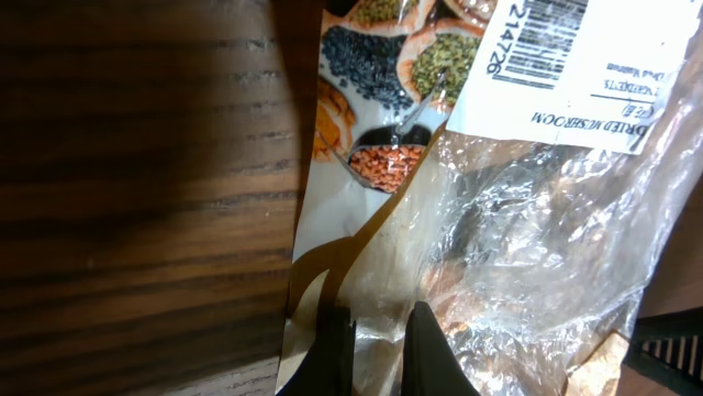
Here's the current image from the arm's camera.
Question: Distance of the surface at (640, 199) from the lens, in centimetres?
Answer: 12.2 centimetres.

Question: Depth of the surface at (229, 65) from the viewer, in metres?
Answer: 0.063 metres.

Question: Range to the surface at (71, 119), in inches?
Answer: 2.2 inches.

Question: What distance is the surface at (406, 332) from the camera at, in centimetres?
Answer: 8.2 centimetres.

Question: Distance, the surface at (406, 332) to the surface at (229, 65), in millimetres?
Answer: 67 millimetres.

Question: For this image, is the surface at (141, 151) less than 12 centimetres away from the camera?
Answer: Yes.

